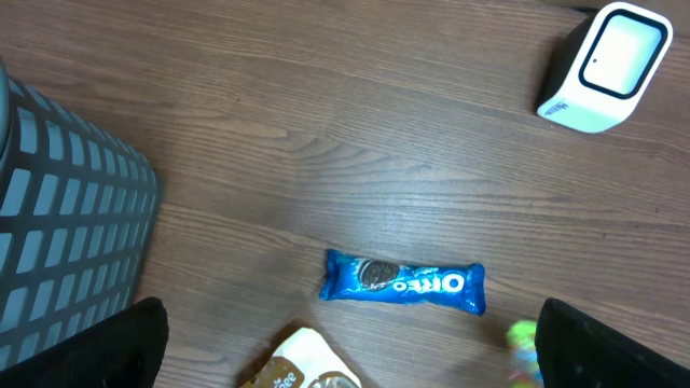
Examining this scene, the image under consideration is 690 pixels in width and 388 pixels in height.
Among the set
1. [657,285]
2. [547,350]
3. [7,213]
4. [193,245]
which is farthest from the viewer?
[657,285]

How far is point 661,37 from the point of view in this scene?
382mm

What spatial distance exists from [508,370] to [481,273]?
0.134m

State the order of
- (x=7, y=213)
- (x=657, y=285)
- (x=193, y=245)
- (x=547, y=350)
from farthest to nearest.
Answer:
(x=657, y=285) → (x=193, y=245) → (x=7, y=213) → (x=547, y=350)

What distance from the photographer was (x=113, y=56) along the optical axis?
17.11 inches

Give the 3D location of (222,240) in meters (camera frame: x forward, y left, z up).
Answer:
(0.427, 0.152, -0.056)

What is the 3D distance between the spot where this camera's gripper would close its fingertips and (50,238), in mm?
228

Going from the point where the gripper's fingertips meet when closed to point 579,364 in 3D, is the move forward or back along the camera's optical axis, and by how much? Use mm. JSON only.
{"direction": "back", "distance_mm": 23}

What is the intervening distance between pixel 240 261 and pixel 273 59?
0.257 metres

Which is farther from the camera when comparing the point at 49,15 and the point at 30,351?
the point at 49,15

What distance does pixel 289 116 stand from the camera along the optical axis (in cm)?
44.2

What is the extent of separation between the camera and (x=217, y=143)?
0.434 metres

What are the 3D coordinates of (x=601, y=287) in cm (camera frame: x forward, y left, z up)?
(44.9, -32.9, -12.0)

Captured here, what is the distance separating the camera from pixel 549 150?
0.458 m

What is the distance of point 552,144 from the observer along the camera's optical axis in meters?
0.459

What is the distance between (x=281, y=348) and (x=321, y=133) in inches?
10.25

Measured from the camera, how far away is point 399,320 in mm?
432

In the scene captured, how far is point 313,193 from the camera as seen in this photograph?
0.437m

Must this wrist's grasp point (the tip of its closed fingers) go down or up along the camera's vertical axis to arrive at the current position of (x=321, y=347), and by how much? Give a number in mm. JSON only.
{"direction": "down", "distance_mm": 144}

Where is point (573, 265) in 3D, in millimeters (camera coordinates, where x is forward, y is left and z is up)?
(449, -292, -92)

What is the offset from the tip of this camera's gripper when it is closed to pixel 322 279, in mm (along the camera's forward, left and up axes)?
(334, 29, -70)

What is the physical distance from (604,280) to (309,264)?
0.380 meters

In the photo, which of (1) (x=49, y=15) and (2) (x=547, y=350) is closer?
(2) (x=547, y=350)

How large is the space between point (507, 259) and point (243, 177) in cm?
34.9

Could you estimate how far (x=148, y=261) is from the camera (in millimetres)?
420

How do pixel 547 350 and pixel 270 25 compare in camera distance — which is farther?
pixel 270 25

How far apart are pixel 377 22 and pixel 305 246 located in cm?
30.5
